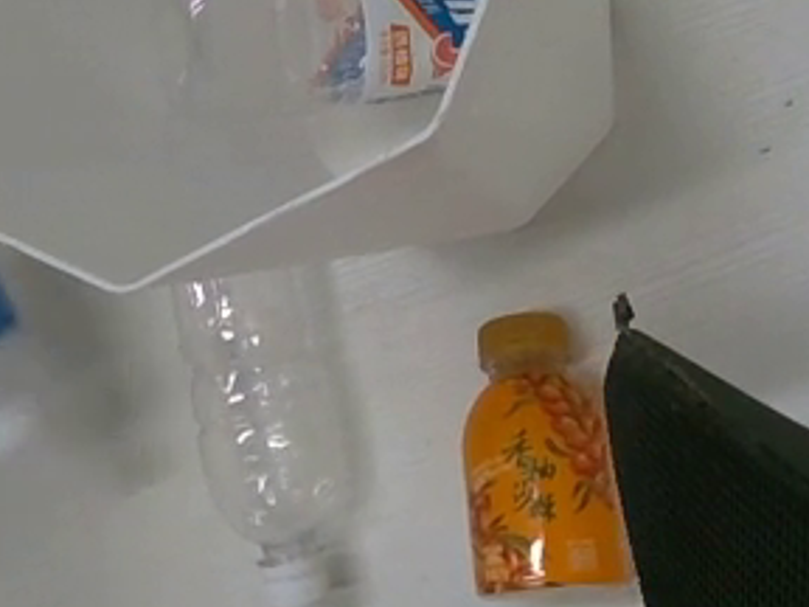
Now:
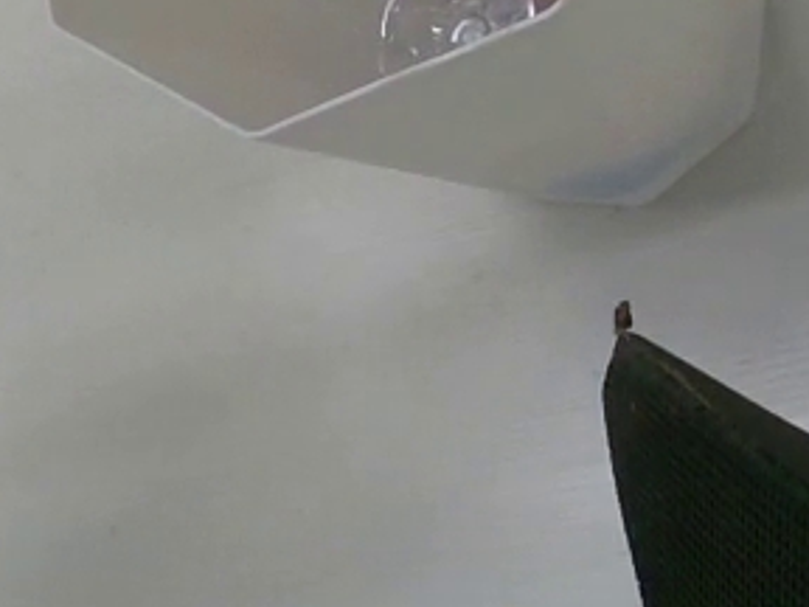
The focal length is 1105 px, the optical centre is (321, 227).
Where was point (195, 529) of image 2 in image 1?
[115, 605]
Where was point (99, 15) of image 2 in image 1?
out of view
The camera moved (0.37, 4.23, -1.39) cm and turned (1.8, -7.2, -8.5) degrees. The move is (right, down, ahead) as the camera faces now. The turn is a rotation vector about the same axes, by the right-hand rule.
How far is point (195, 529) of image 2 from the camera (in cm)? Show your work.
In image 1: (115, 605)
Lens distortion: small
With the camera's turn undone = (115, 605) rotated by (-1.8, 7.2, 8.5) degrees = (199, 612)
Shift in y = 612 − 529 = 83 px
Pixels from centre = 612 − 227 = 385 px
Depth = (focal length × move down − pixels from centre × move ahead) / shift = (1105 × 4.23 − 385 × (-1.39)) / 83 = (4674.15 − (-535.15)) / 83 = 5209.3 / 83 = 62.8 cm
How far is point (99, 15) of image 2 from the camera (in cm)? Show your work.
In image 1: out of view, so can't triangulate
Depth by eye ≈ 34.3 cm
